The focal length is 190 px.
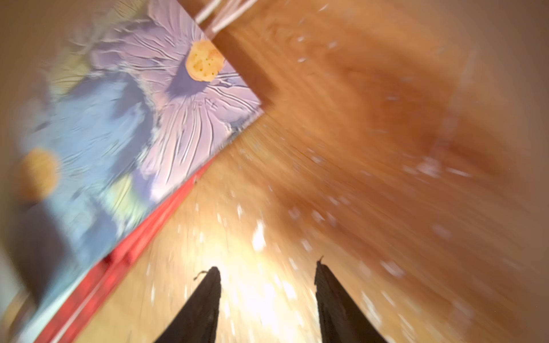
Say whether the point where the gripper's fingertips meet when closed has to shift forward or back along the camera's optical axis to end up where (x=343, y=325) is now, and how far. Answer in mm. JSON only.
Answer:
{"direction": "back", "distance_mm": 32}

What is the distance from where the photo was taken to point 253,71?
0.557 feet

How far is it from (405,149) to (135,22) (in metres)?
0.230

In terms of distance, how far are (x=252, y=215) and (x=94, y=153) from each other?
0.123m

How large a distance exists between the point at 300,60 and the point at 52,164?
0.204 m

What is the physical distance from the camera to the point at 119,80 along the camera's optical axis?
0.469 feet

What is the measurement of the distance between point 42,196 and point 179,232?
3.72 inches

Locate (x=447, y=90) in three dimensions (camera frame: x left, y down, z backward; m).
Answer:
(-0.143, -0.057, -0.153)

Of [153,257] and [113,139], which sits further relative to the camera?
[153,257]

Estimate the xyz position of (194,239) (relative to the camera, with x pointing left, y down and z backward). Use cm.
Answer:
(6.2, 5.6, -16.0)

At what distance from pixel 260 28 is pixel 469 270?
0.803 feet

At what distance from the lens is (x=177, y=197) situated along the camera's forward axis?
0.163m

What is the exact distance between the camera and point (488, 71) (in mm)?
152

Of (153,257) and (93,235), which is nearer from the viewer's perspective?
(93,235)

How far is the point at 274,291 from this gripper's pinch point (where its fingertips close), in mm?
69

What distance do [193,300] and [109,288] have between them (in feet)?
0.486

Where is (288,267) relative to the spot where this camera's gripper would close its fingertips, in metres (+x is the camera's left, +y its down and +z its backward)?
(-0.015, 0.023, -0.056)

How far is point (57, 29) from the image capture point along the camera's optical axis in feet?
0.611

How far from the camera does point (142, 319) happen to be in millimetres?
158

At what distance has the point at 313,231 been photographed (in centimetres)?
15.2

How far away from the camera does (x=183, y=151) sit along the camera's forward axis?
13.3 cm

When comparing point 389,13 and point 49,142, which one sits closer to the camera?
point 49,142

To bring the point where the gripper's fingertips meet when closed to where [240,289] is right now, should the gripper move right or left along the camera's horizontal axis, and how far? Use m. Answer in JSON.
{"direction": "left", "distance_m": 0.023}

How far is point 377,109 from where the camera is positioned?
0.157 m

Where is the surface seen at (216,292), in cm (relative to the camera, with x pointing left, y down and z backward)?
(2.4, 5.3, -8.8)
